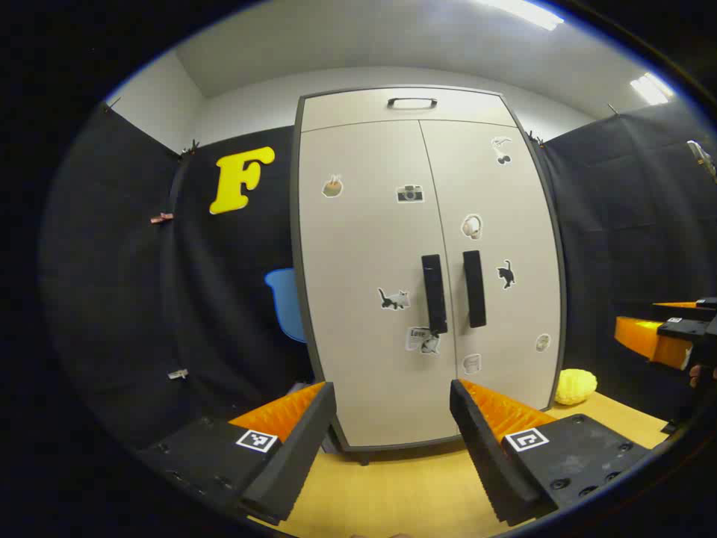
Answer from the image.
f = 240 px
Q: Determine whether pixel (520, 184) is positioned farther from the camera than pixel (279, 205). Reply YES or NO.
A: NO
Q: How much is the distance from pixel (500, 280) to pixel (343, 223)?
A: It's about 308 millimeters.
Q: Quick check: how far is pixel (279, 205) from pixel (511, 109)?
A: It's about 833 millimeters.
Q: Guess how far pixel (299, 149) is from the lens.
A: 433 millimeters or so.
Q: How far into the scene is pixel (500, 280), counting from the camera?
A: Estimated at 376 millimeters.
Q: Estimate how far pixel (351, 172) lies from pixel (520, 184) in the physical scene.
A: roughly 340 millimeters
